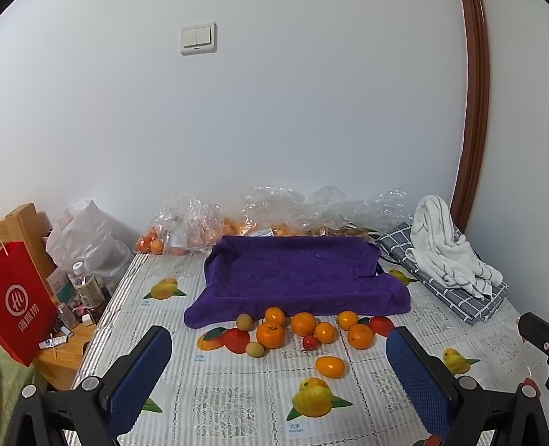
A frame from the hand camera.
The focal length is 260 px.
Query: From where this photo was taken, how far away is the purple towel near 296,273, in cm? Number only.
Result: 51.4
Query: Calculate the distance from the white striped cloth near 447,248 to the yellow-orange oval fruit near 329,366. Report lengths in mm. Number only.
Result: 364
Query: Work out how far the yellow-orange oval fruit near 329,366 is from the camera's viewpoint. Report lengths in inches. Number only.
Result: 11.6
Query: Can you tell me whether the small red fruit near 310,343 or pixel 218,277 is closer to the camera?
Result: small red fruit near 310,343
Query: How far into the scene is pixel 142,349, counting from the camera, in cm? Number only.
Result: 8.0
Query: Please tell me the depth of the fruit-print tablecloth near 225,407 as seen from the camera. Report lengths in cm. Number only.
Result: 25.4
